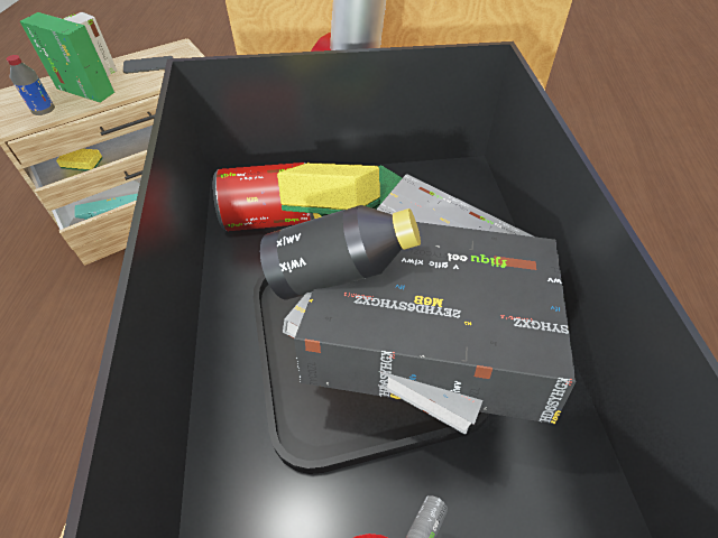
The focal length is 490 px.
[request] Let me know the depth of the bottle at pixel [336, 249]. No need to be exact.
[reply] 15 inches
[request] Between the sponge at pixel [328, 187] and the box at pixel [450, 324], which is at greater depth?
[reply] the sponge
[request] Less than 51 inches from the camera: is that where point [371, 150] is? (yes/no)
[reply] yes
